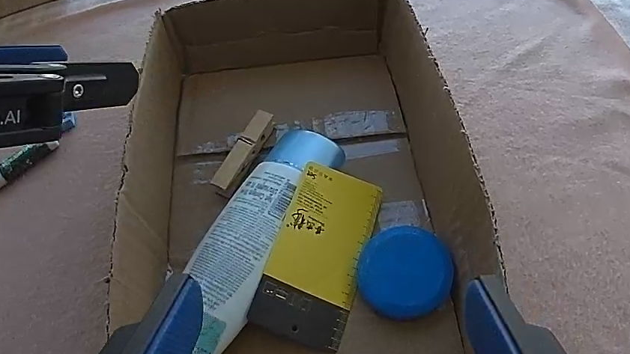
<question>how wide the round blue tape measure is? Tell me briefly.</question>
<answer>Just about 4.9 centimetres.</answer>
<question>Pick the nearer of the box @ [335, 58] and the light-blue cap @ [297, 146]. Tell me briefly.</question>
<answer>Should be the light-blue cap.</answer>
<question>Estimate the camera's range to the round blue tape measure. Answer in a sentence.</question>
<answer>The camera is 22.7 centimetres from the round blue tape measure.</answer>
